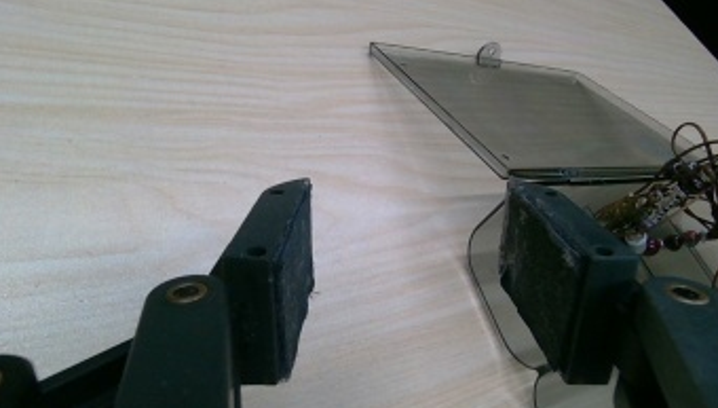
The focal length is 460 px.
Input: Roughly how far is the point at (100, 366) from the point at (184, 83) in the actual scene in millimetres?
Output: 147
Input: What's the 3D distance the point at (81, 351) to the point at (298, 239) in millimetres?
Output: 75
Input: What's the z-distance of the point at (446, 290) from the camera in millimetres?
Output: 182
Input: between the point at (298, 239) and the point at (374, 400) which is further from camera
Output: point at (374, 400)
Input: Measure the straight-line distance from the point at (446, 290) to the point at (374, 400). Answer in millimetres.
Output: 55
